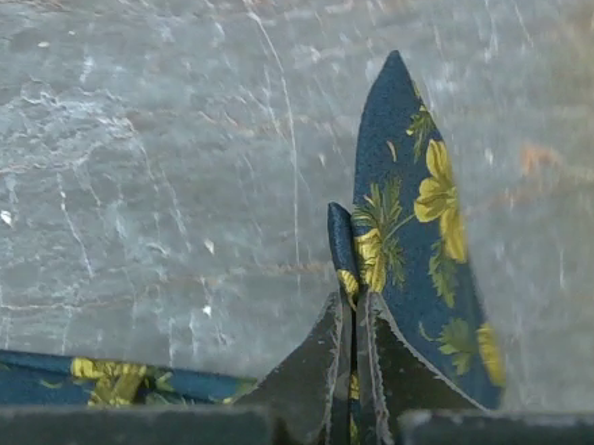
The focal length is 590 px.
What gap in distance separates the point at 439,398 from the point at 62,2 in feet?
0.794

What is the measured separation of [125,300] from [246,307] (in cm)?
4.3

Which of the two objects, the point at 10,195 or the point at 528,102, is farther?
the point at 528,102

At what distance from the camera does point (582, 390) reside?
8.38 inches

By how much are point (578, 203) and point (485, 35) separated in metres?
0.090

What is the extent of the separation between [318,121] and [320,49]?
0.036 meters

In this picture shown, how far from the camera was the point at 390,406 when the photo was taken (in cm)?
7.7

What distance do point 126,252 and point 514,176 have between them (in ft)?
0.525

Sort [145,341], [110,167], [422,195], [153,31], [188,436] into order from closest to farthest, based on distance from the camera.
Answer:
[188,436] → [422,195] → [145,341] → [110,167] → [153,31]

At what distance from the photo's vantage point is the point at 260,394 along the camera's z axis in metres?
0.086

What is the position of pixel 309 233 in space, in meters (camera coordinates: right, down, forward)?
(0.005, 0.004, 0.228)

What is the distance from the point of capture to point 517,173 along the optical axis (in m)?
0.244

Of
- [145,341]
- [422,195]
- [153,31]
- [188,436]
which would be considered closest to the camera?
[188,436]

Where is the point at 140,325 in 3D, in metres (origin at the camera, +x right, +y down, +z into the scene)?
(-0.054, 0.036, 0.213)

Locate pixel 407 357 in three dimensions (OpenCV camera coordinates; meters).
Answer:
(0.019, 0.023, 0.098)

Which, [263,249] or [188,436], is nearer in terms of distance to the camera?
[188,436]

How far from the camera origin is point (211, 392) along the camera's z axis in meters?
0.201

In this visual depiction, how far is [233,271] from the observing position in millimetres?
221

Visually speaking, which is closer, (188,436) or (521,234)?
(188,436)

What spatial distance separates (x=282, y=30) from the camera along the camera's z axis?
0.260 metres

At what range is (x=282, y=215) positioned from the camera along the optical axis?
230 millimetres

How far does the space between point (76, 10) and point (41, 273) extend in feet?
0.373

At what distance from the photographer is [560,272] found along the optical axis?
22.9cm
